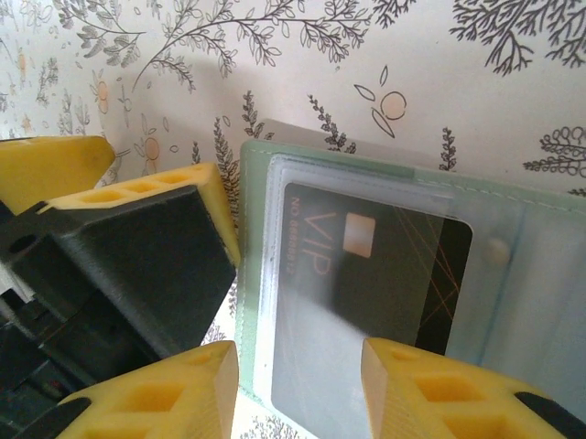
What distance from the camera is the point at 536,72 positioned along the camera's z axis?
0.075m

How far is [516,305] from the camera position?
8.1cm

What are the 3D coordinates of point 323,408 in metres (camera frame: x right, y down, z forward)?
(0.009, 0.064, 0.119)

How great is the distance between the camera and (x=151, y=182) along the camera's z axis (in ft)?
0.363

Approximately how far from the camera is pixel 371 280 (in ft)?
0.324

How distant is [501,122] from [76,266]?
0.342 feet

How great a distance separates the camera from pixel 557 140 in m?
0.074

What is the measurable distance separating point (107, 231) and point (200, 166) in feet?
0.172

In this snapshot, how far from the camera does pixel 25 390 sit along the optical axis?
98mm

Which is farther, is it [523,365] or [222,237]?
[222,237]

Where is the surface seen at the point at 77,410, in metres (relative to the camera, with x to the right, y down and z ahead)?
(-0.037, 0.033, 0.060)

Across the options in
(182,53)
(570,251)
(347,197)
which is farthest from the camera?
(182,53)

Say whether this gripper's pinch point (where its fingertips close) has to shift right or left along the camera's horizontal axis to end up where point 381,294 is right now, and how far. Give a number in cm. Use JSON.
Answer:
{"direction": "right", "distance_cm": 2.2}

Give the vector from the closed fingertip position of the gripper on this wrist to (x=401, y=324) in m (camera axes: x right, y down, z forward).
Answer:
(0.027, -0.007, 0.002)

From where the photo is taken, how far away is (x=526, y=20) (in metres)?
0.074

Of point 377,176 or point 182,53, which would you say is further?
point 182,53

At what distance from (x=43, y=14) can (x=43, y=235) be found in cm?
23.5

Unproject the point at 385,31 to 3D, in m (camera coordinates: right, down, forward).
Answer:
(0.024, -0.049, 0.093)

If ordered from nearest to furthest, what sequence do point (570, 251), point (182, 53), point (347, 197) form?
point (570, 251), point (347, 197), point (182, 53)

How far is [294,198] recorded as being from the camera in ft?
0.368

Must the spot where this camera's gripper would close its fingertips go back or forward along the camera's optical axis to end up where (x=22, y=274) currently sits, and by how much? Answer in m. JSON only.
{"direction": "back", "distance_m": 0.018}

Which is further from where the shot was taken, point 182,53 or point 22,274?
point 182,53

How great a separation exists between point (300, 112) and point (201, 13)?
0.063m

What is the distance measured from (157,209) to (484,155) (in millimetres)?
82

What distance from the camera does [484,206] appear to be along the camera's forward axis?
81 millimetres

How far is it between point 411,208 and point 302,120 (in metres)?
0.047

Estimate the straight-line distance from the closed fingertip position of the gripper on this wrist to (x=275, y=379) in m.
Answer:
0.047
